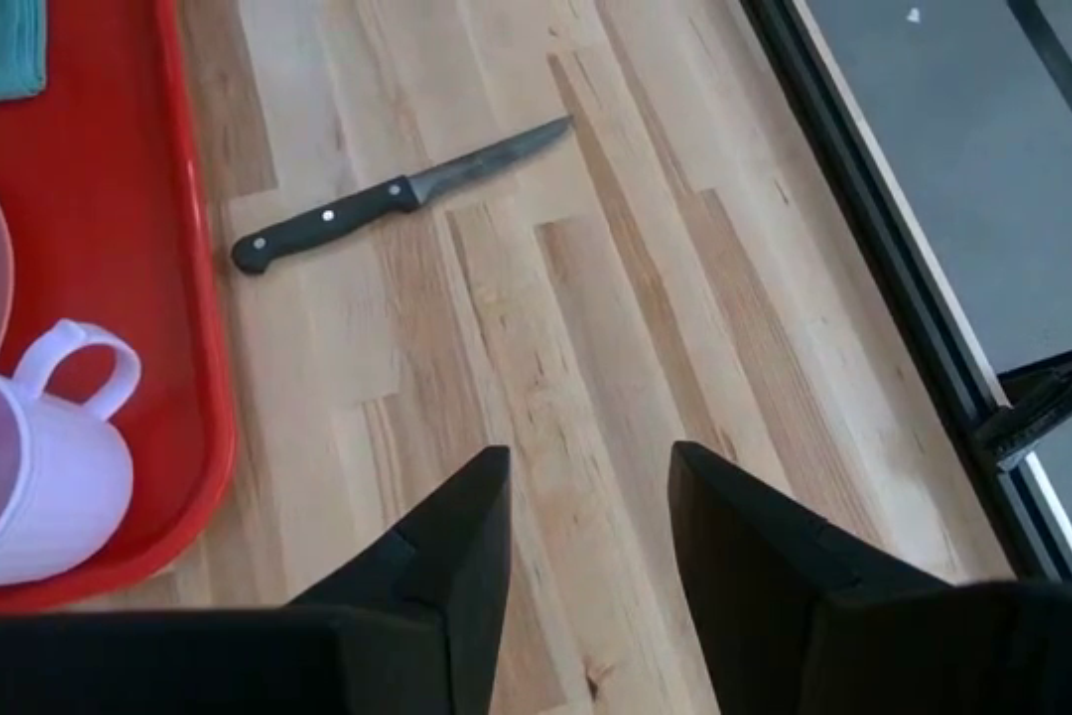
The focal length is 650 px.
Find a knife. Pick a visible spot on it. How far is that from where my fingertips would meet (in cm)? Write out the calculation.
Where the fingertips would meet: at (588, 472), depth ≈ 10.9 cm
Knife: at (402, 195), depth ≈ 36.3 cm
Forward = object depth − fingertip depth = 36.3 − 10.9 = 25.4 cm
Right of the fingertips ≈ -8.0 cm
Down from the fingertips ≈ -11.2 cm
Total distance = √(forward² + right² + down²) = √(25.4² + (-8.0)² + (-11.2)²) = 28.9 cm
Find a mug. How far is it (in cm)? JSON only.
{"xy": [34, 475], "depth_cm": 23.7}
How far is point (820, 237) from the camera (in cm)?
38.2
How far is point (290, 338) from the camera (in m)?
0.35
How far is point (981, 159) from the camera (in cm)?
144.5
